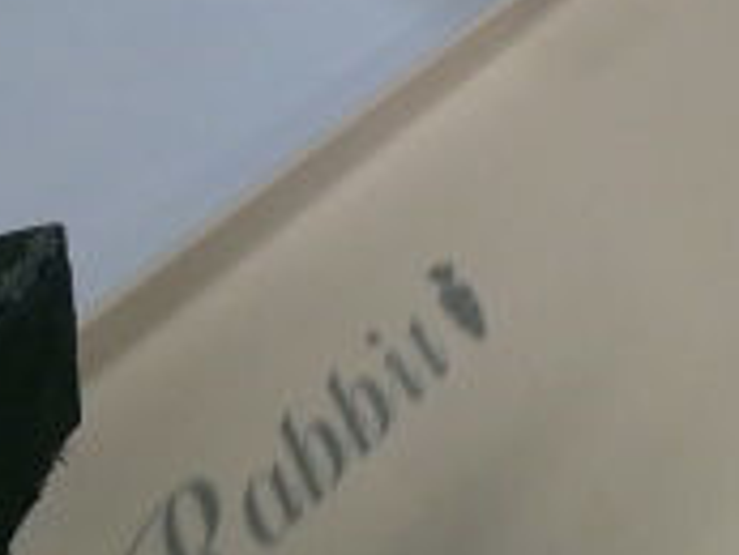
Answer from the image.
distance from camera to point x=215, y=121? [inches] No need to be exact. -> It's about 9 in away.
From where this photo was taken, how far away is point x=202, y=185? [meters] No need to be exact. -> The depth is 0.23 m.
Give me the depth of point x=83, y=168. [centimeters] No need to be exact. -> Approximately 23 cm.
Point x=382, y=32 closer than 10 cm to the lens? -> nope
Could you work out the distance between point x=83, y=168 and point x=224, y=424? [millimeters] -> Best guess: 80 mm.
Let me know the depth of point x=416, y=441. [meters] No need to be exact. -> It's about 0.19 m away.
